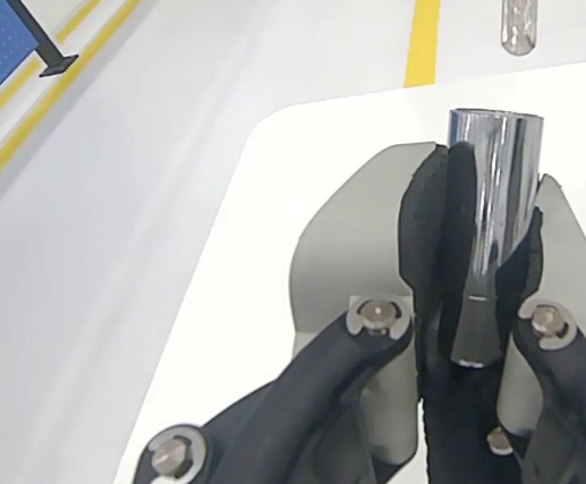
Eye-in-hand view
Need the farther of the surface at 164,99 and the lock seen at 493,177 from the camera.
surface at 164,99
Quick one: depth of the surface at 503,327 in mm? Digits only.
97
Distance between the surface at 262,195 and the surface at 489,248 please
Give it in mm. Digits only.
481
